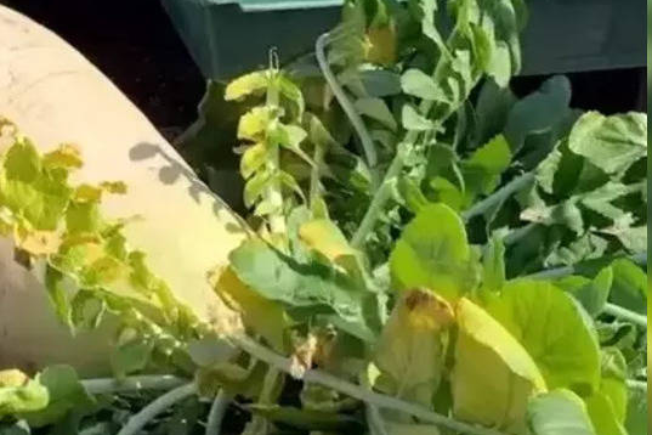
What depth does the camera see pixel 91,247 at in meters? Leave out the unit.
3.2
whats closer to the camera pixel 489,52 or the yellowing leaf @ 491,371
yellowing leaf @ 491,371
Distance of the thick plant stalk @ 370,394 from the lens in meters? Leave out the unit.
2.8
